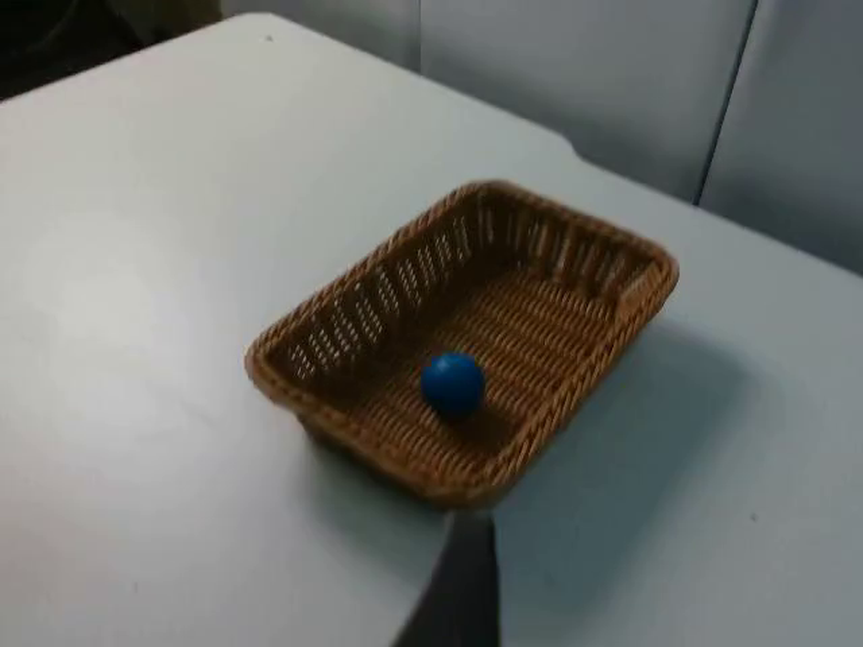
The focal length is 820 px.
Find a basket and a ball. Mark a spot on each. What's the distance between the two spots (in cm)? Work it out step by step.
Basket: pixel (359, 268), depth ≈ 58.9 cm
Ball: pixel (452, 380), depth ≈ 53.8 cm
Gap in the image plane ≈ 10.2 cm
Depth gap = 58.9 - 53.8 = 5.1 cm
Straight-line distance = sqrt(gap in the image plane^2 + depth gap^2) = sqrt(10.2^2 + 5.1^2) = 11.4 cm
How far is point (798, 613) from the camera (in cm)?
47.2
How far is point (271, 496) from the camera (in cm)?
51.4
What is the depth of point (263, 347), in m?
0.529
